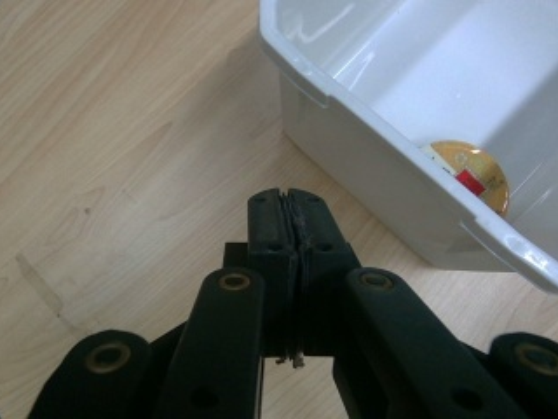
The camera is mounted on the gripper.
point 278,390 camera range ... 0.25 m
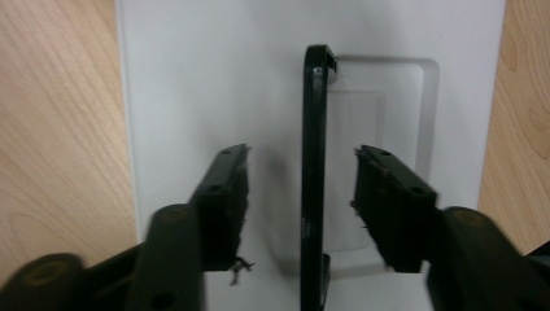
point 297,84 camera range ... 0.12 m
